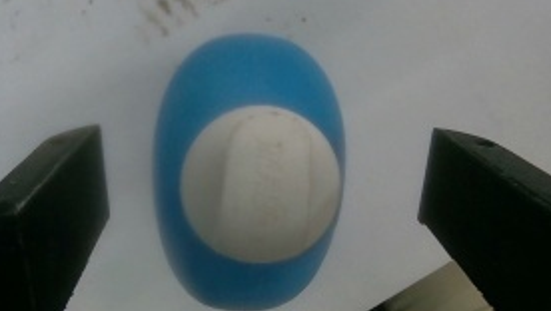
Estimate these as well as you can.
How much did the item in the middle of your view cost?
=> Can't tell from the photo.
Not the pixel distance, the real one: how far is the white cap at (258, 184) from the spot at (186, 282)? Report lengths in cm.
=> About 6.3 cm apart.
Tell me the distance from the viewpoint to the white cap at (258, 184). Report lengths in cm.
=> I'd estimate 8.0 cm.
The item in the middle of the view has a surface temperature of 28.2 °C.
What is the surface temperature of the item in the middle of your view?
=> Its surface temperature is 28.2 °C.
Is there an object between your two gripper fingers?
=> Yes, there is.
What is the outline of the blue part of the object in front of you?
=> It is a rounded, elongated oval.
